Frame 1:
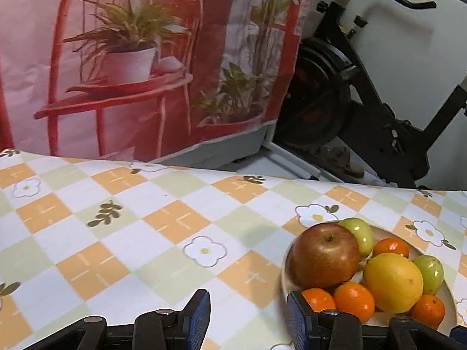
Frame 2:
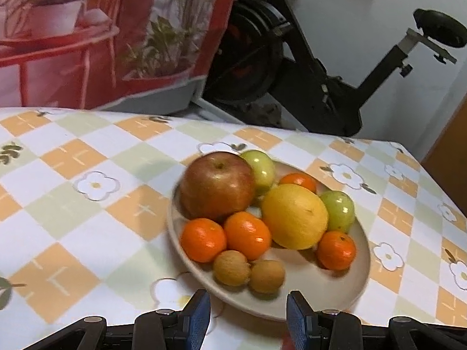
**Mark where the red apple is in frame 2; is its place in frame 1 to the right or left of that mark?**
Right.

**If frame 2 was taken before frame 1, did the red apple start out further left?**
Yes.

